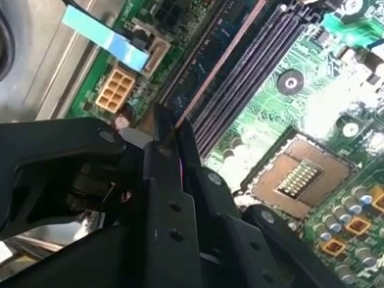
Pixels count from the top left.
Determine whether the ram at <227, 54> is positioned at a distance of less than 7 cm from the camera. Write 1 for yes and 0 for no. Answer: 0
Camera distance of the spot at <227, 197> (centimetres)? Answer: 11.9 cm.
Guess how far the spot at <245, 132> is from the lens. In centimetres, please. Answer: 18.9 cm.
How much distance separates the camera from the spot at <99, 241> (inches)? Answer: 3.2 in.
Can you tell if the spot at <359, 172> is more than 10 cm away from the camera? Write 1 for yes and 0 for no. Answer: 1
